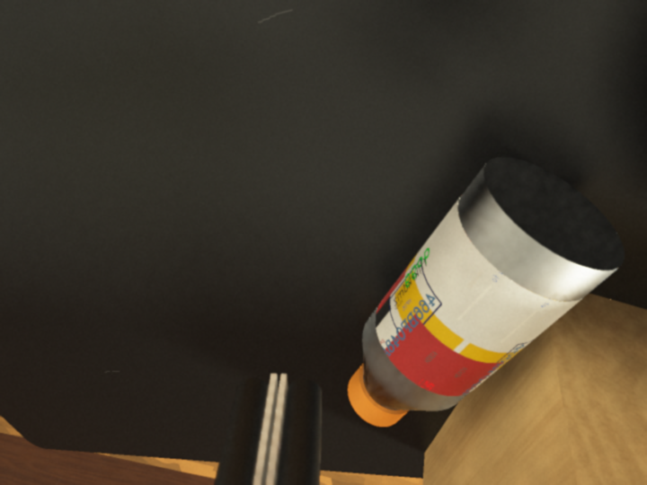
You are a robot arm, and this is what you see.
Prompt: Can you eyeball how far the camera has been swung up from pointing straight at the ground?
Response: ~40 deg.

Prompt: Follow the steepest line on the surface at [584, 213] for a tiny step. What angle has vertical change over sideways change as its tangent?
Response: ~90 deg.

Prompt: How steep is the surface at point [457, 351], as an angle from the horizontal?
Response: ~5 deg.

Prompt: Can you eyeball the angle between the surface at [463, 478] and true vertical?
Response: ~0 deg.

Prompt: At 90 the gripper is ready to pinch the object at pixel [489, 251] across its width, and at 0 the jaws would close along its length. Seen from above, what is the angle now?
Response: ~67 deg.

